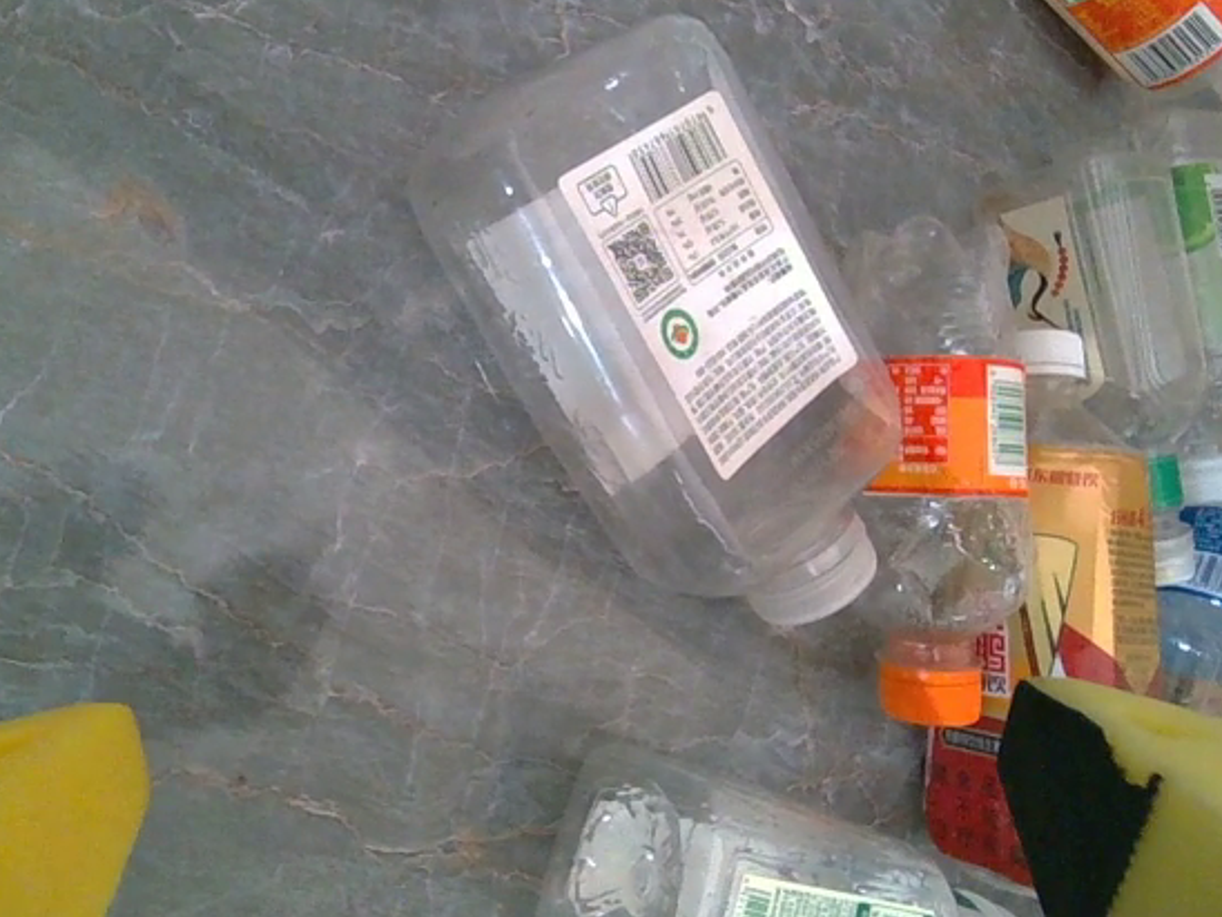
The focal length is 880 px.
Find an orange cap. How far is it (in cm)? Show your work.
Pixel: (928, 699)
Edges: (880, 691), (982, 699)
Size in the image = √((982 − 880)² + (699 − 691)²) = 102 px
Actual size ≈ 3.0 cm
Distance = focal length × actual size / size in the image = 880 × 3.0 / 102 = 25.9 cm
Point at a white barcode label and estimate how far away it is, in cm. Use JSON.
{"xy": [1200, 36], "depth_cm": 37.4}
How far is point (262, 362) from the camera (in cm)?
21.7
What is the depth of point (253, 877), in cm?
20.3
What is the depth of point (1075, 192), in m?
0.319
